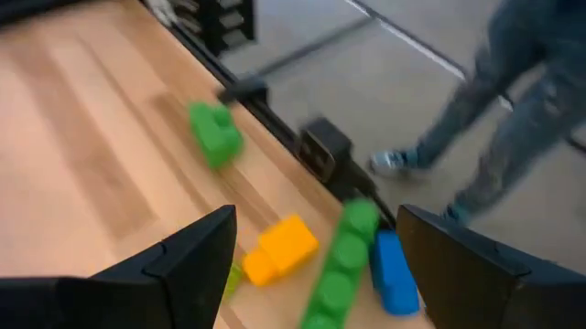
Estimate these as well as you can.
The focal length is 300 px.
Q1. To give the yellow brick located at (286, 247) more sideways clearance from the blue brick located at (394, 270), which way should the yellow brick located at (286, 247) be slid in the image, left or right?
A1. left

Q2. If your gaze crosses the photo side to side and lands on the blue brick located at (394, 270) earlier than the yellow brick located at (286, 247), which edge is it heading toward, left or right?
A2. left

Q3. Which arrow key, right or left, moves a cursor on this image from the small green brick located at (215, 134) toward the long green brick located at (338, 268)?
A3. right

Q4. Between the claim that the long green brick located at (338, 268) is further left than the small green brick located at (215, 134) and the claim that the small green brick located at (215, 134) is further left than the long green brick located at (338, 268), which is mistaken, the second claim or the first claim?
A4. the first claim

